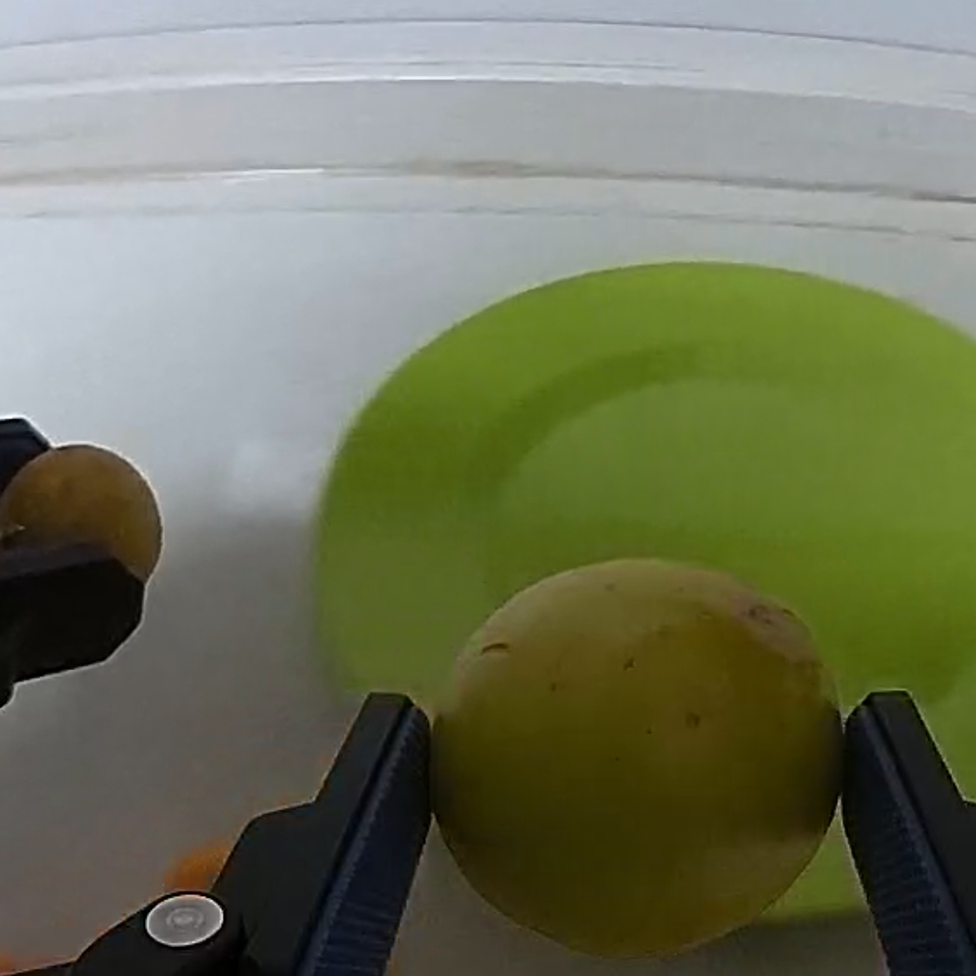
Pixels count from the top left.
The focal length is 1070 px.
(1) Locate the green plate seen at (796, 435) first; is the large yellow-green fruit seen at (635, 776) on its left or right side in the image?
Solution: Left.
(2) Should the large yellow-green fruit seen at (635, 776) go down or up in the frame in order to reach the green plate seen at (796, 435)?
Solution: Up.
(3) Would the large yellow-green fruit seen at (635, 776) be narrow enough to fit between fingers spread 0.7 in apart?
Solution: No.
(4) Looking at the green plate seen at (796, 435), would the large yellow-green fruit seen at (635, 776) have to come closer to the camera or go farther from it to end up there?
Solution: Farther.
